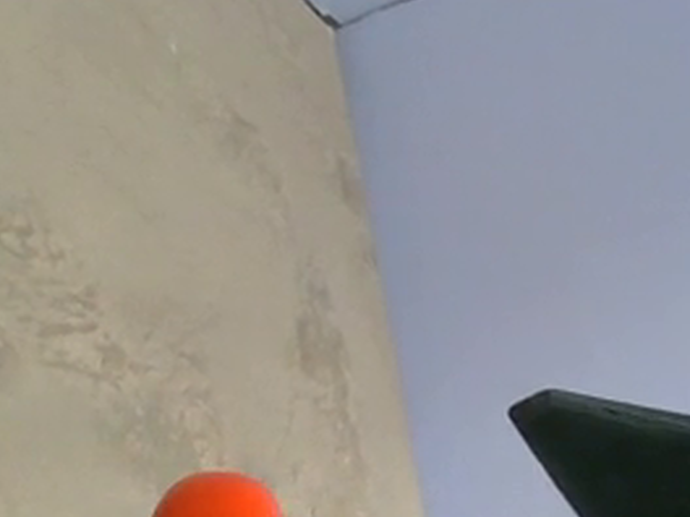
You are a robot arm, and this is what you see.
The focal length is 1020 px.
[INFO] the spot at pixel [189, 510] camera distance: 0.143 m.
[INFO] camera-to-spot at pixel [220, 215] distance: 0.571 m.
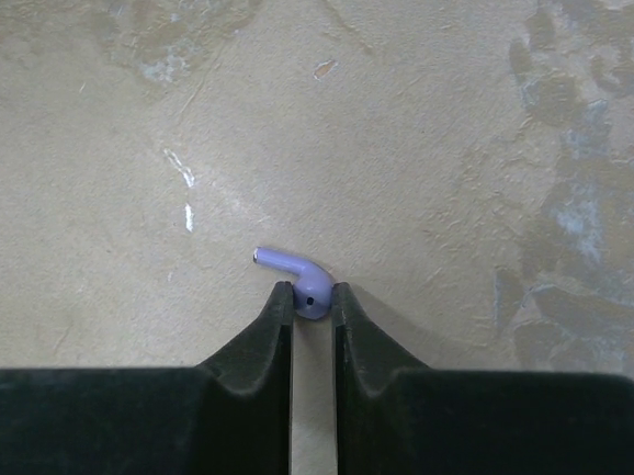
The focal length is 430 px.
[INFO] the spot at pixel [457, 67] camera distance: 0.153 m.
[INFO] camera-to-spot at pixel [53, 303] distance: 0.163 m.
